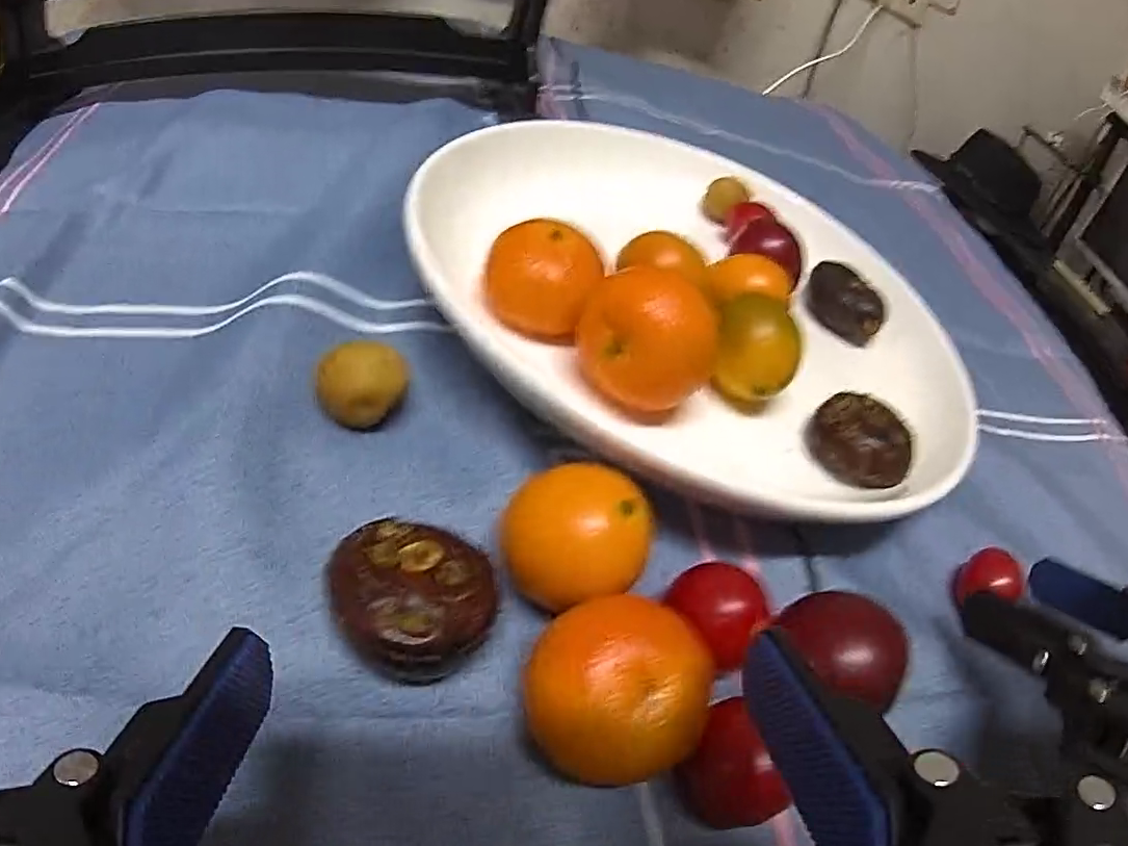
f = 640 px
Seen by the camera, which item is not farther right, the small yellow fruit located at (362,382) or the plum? the small yellow fruit
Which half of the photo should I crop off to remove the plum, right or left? right
